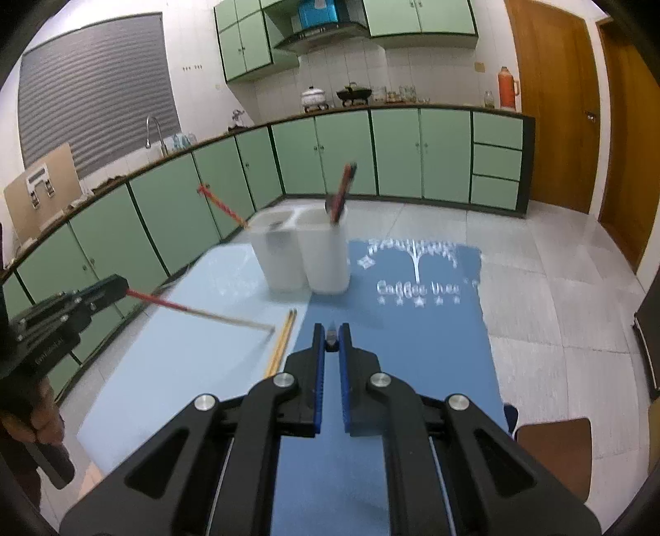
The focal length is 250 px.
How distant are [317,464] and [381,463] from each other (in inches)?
2.48

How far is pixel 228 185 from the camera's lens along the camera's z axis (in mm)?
1735

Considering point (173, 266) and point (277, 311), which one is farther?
point (173, 266)

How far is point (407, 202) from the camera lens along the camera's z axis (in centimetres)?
190.2

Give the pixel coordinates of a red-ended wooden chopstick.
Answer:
(198,311)

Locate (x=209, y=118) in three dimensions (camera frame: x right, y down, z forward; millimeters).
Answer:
(-1184, -1473, 1940)

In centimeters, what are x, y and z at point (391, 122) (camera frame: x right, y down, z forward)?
(43.4, -105.5, 155.8)

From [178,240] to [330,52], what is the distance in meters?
2.174

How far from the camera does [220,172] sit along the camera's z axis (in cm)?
163.1

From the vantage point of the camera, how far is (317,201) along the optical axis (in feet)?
7.300

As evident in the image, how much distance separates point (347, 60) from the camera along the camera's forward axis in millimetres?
1770

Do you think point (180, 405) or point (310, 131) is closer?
point (180, 405)

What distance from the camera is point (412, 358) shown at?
28.4cm

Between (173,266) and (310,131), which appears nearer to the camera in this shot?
(173,266)

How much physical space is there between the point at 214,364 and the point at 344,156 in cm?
191.6

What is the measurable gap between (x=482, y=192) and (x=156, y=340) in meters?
1.967

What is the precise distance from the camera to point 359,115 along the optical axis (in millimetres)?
1624

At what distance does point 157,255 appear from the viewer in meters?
1.338
